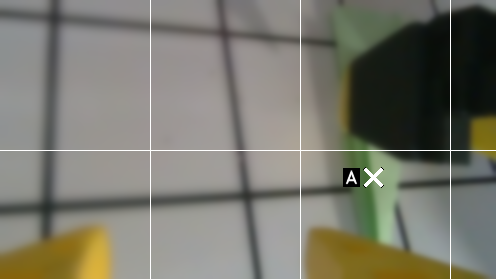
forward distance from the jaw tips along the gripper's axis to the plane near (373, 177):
0.122 m
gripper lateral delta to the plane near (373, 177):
0.104 m to the right
